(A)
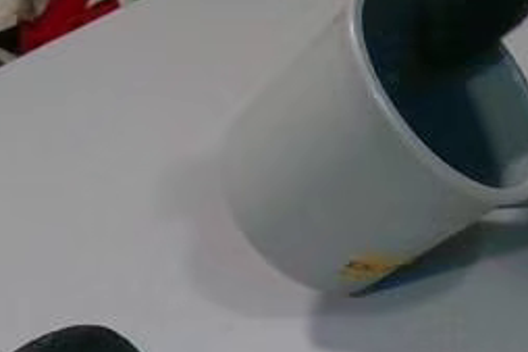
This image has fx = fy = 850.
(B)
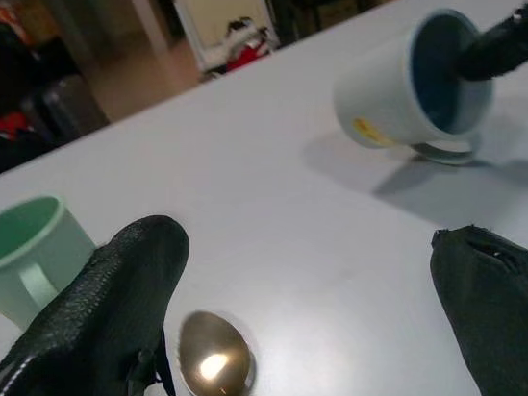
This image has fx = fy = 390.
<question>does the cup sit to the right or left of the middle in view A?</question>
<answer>right</answer>
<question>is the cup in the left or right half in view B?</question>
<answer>right</answer>
